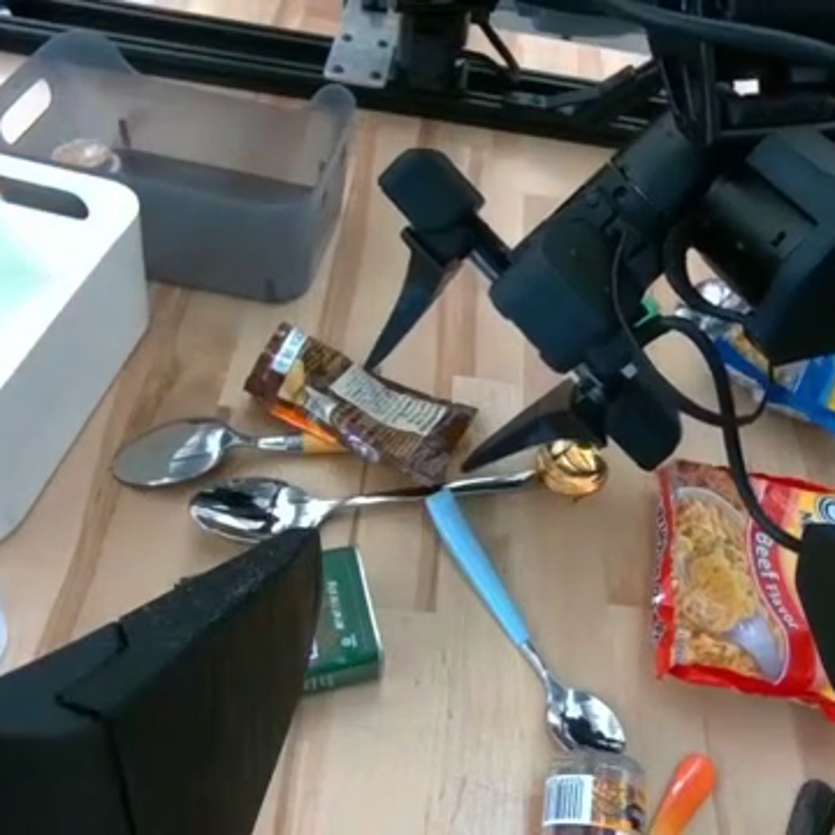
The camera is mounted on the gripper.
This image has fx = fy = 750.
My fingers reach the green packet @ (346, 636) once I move 3 inches left, 6 inches down and 7 inches forward.
